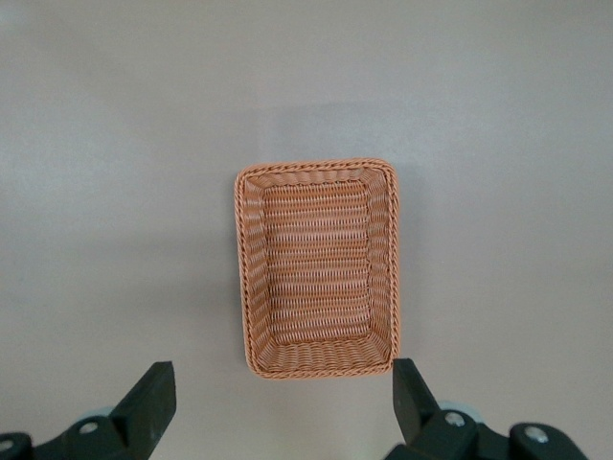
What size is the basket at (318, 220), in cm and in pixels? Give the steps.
Actual span ≈ 33.3 cm
Edge pixels: (314, 162), (326, 376)
Apparent span = √((326 - 314)² + (376 - 162)²) = 214 px
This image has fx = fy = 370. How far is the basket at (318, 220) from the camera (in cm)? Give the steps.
Depth = focal length × actual span / apparent span = 370 × 33.3 / 214 = 57.6 cm
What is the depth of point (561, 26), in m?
0.567
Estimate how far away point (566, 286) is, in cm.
61.8
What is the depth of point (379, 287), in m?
0.601
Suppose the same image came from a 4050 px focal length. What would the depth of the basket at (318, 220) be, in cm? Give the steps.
Depth = focal length × actual span / apparent span = 4050 × 33.3 / 214 = 630.2 cm
